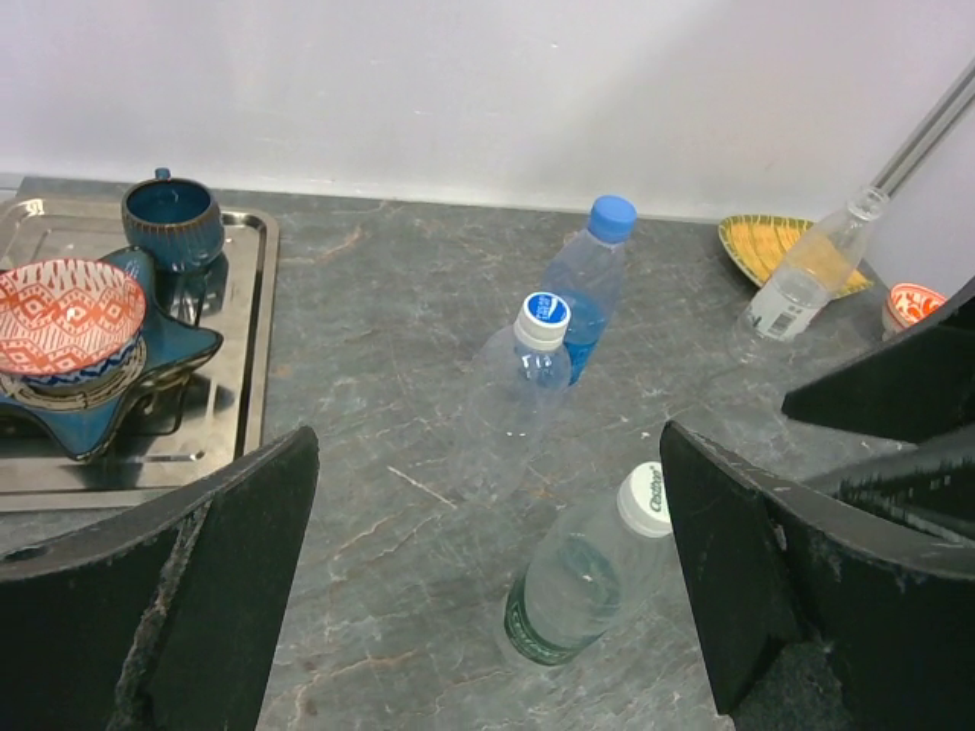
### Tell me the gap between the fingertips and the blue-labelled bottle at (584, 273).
12.7 inches

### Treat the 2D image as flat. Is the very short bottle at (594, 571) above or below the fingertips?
below

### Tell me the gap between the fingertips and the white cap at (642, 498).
5.6 inches

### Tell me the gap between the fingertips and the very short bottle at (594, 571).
7.1 inches

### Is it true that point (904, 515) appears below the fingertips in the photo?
yes

